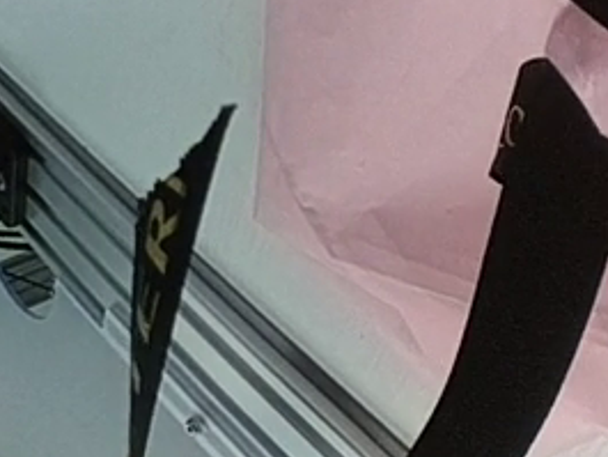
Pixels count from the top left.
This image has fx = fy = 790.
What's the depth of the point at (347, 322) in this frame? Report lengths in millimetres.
Approximately 329 mm.

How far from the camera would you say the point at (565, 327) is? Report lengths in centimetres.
The point at (565, 327) sits about 20.6 cm away.

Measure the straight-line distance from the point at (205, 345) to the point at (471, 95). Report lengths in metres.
The distance is about 0.218 m.

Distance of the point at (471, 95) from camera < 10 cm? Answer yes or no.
No.

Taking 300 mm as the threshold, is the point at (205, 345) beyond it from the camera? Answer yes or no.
Yes.

